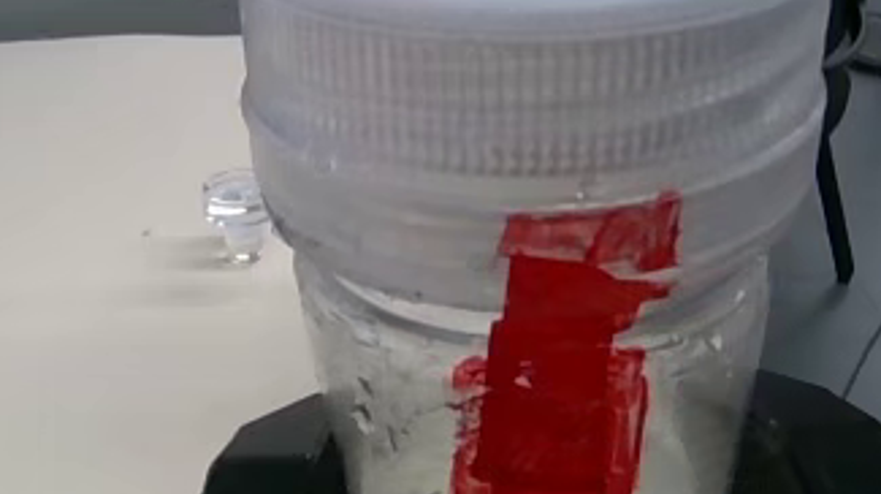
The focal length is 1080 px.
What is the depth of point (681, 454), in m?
0.074
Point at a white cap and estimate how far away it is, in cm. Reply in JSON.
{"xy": [486, 39], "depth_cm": 5.5}
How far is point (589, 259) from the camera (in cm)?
6.1
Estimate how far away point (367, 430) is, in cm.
7.6
